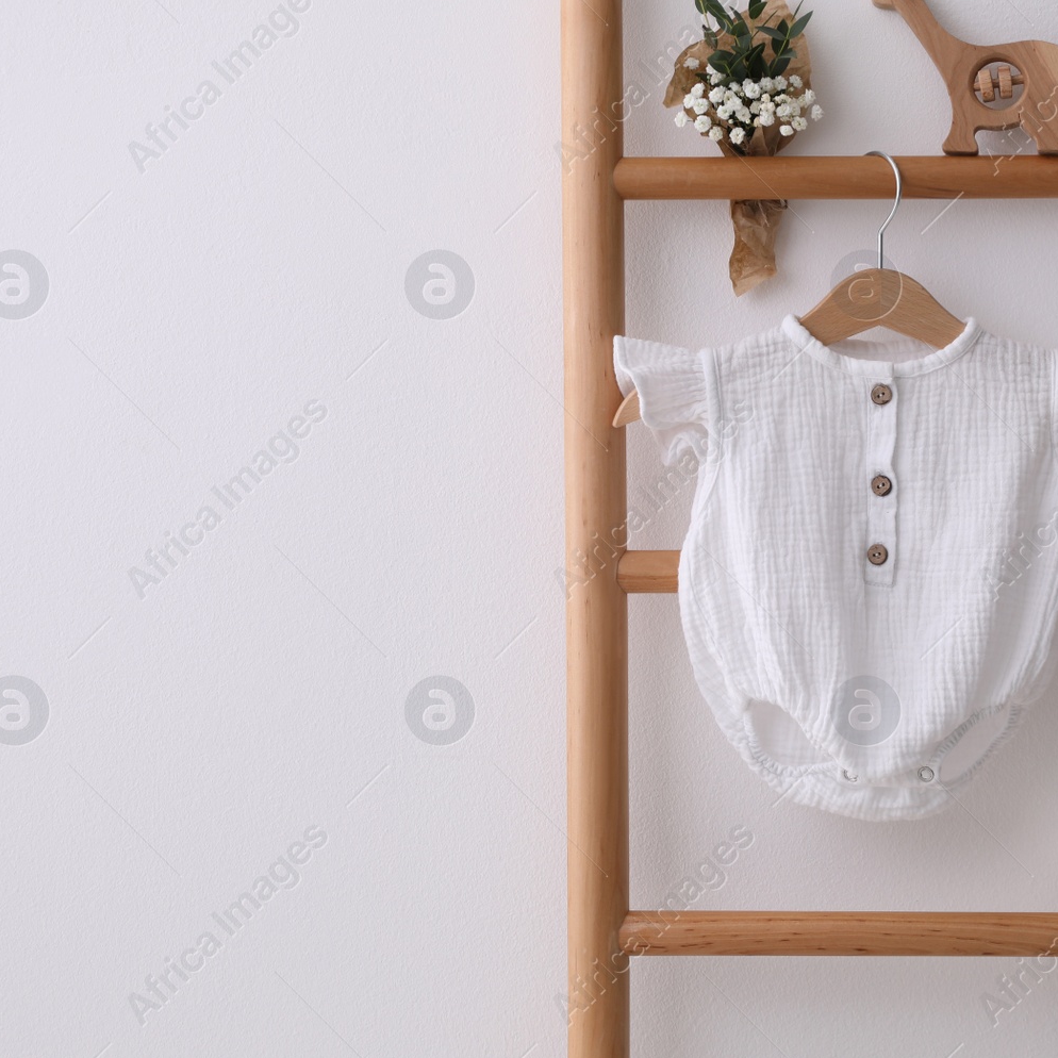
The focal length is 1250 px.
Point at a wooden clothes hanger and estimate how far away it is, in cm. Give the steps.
Pixel: (869, 311)
Edges: (613, 413), (930, 291)
Size in pixels = √((930 - 613)² + (413 - 291)²) = 340 px
True size ≈ 18.1 cm
Distance from the camera = focal length · true size / size in pixels = 1250 · 18.1 / 340 = 66.5 cm
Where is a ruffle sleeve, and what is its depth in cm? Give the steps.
Pixel: (666, 393)
Edges: (635, 339), (700, 453)
Size in pixels = √((700 - 635)² + (453 - 339)²) = 131 px
True size ≈ 7.0 cm
Distance from the camera = focal length · true size / size in pixels = 1250 · 7.0 / 131 = 66.8 cm
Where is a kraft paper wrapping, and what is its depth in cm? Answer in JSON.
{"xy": [758, 144], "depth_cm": 67.9}
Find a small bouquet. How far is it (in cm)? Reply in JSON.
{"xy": [744, 103], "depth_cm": 66.4}
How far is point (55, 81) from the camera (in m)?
0.73
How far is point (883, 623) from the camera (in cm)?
65.9
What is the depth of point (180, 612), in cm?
73.1
